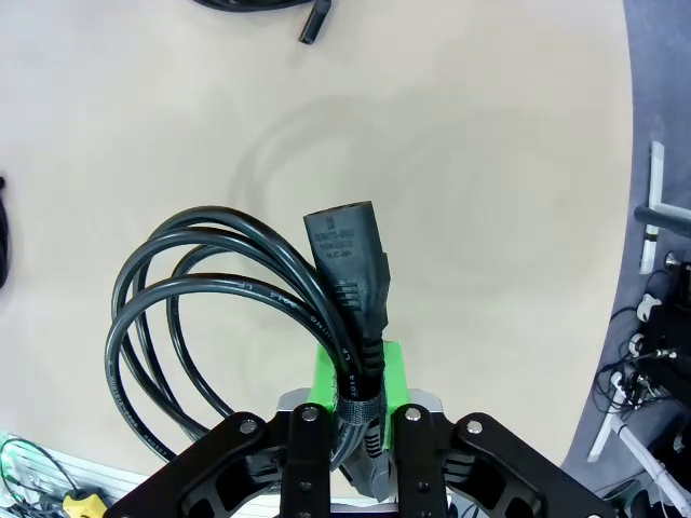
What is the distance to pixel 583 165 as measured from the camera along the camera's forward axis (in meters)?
0.25

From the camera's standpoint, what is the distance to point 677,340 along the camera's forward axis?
0.97 m

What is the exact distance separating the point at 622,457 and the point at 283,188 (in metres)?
2.02

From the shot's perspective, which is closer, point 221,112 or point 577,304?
point 221,112

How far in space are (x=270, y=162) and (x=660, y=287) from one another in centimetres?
159.2

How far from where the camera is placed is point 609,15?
0.22 m

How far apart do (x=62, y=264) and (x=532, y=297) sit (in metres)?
0.39

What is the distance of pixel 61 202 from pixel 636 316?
5.502ft

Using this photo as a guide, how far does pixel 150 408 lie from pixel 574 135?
0.41 meters

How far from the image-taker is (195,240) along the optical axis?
12.9cm

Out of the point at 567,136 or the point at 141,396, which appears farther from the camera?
the point at 141,396

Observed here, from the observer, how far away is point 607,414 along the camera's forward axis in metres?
1.30

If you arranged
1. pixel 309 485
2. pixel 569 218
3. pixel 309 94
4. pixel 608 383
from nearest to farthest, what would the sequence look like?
pixel 309 485, pixel 309 94, pixel 569 218, pixel 608 383

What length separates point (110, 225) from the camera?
0.26 meters

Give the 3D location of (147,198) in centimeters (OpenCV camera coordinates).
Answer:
(-14.6, -5.0, 25.8)

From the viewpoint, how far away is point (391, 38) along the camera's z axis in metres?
0.23

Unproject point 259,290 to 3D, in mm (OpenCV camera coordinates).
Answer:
(-28, 8, 125)

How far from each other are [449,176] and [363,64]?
0.313 feet

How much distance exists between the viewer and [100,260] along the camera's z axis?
270 millimetres

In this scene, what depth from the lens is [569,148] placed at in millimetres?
249

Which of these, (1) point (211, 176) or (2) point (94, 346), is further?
(2) point (94, 346)

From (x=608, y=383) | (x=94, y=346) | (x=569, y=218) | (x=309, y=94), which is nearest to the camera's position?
(x=309, y=94)

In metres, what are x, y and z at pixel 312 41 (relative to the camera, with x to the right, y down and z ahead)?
(-0.022, -0.144, 0.222)
